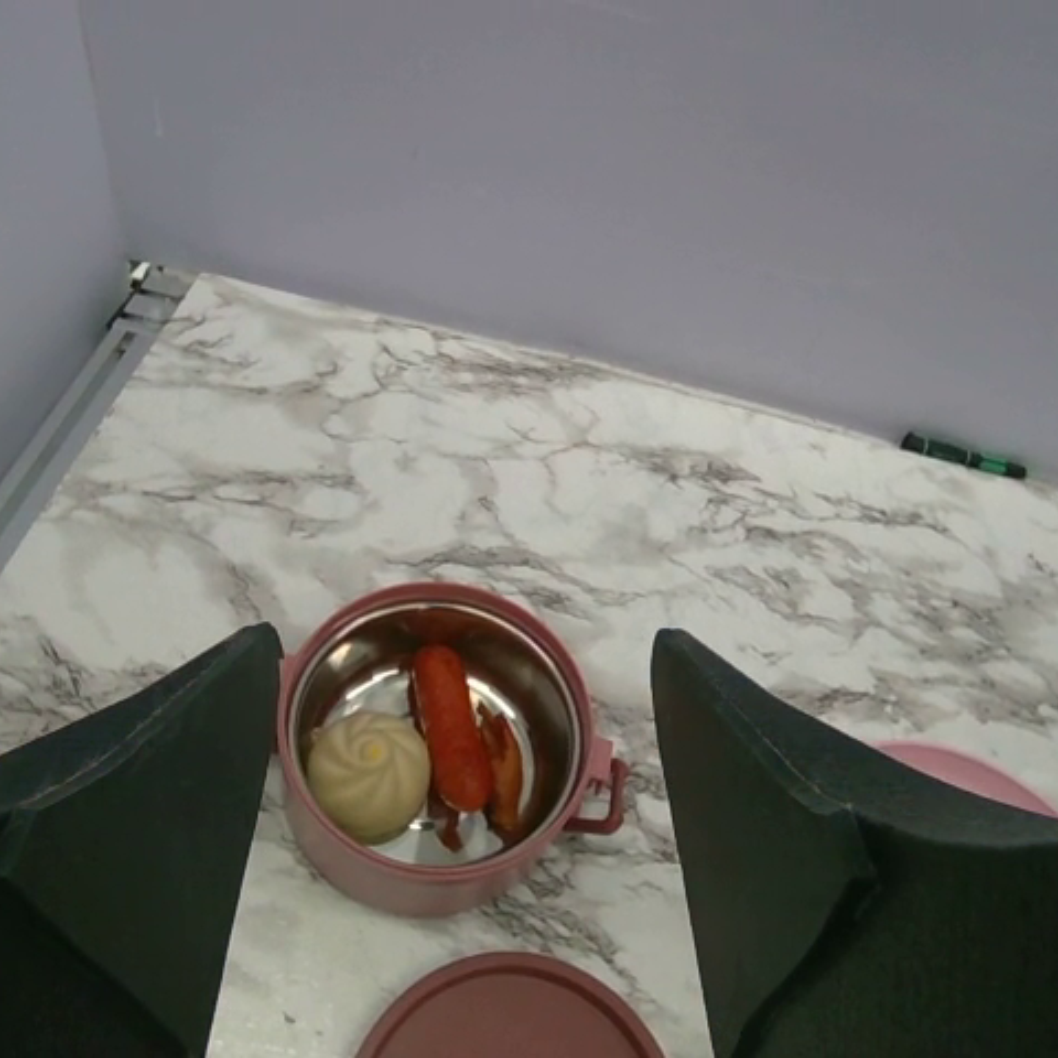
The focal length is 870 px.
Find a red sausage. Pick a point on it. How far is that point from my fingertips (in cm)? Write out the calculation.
Where the fingertips would meet: at (464, 649), depth ≈ 14.9 cm
Red sausage: at (439, 673), depth ≈ 44.4 cm
Forward = object depth − fingertip depth = 44.4 − 14.9 = 29.5 cm
Right of the fingertips ≈ -2.6 cm
Down from the fingertips ≈ 5.0 cm
Distance = √(forward² + right² + down²) = √(29.5² + (-2.6)² + 5.0²) = 30.0 cm
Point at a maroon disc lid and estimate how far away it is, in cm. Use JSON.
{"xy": [499, 1003], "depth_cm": 38.0}
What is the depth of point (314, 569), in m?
0.507
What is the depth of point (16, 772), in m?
0.085
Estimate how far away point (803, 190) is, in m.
0.549
